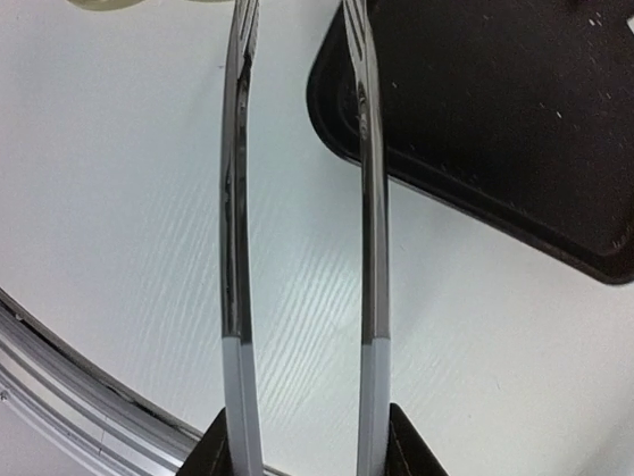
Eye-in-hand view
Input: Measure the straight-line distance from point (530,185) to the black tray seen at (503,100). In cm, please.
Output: Somewhere around 5.3 cm.
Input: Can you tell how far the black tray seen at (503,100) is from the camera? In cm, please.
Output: Around 20.2 cm.
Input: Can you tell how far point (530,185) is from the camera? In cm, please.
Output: Roughly 20.9 cm.
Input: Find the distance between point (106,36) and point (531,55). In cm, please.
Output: Roughly 28.6 cm.
